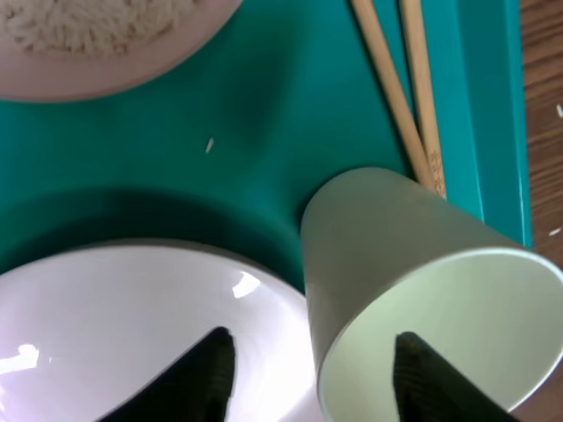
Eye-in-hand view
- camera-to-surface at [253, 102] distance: 5.8 inches
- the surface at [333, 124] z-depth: 6.1 inches
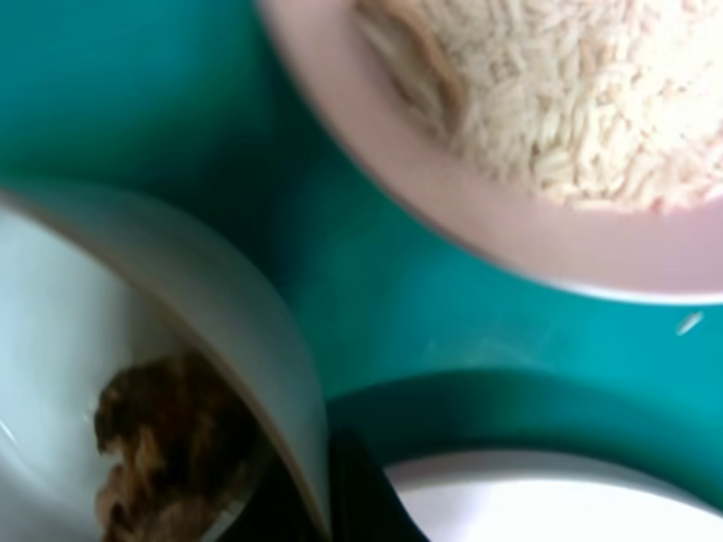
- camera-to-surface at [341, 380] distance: 5.5 inches
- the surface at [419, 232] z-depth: 4.9 inches
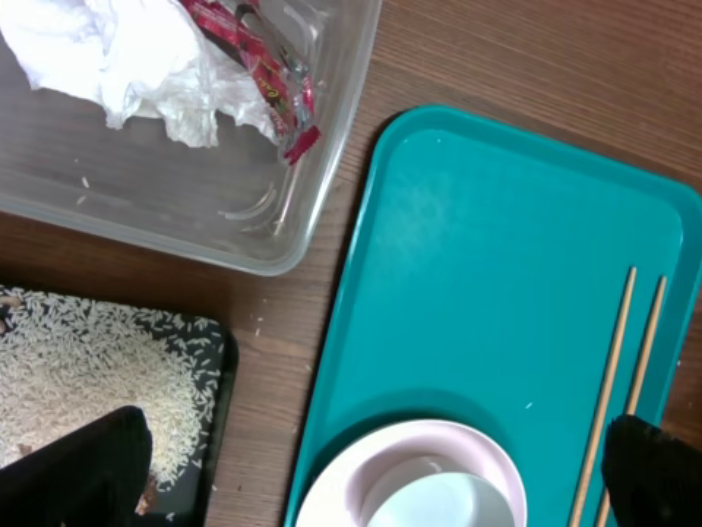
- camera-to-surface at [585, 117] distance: 14.6 inches
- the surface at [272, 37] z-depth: 10.2 inches
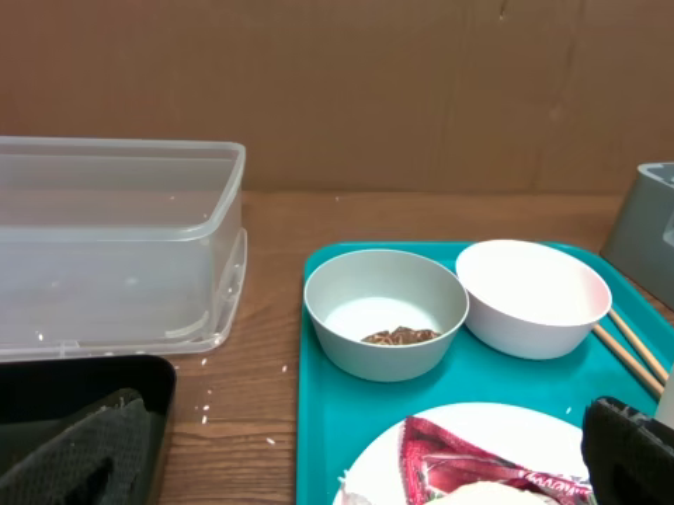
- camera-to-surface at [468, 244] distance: 18.4 inches
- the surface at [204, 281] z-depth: 12.7 inches
